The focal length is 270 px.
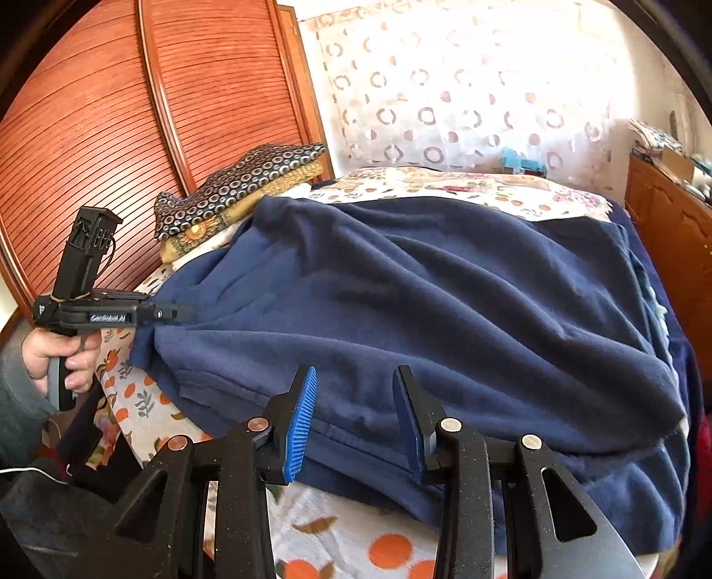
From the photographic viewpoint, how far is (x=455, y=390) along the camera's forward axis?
0.472 ft

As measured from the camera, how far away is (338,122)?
1.959 metres

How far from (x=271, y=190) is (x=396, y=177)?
3.156ft

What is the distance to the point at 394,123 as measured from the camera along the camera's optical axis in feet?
5.782

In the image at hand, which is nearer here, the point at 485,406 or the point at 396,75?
the point at 485,406

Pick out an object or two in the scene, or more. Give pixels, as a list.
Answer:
- ribbed wooden headboard [89, 146]
- wooden dresser [668, 222]

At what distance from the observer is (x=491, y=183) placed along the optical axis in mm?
1013

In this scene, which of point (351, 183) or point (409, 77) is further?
point (409, 77)

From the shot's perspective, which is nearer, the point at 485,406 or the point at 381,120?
the point at 485,406

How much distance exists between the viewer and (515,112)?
1.281 metres

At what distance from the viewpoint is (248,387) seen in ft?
0.516

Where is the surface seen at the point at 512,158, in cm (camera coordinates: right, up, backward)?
(108.4, 99.9, -145.9)

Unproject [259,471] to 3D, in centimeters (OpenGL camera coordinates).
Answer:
(-2.5, -4.5, -6.1)

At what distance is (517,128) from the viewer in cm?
135.2

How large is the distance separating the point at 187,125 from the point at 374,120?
5.232 feet

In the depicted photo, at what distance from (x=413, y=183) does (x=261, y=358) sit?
115.5 centimetres

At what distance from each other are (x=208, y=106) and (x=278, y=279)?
3.177 ft

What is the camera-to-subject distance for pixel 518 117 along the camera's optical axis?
1.294 metres
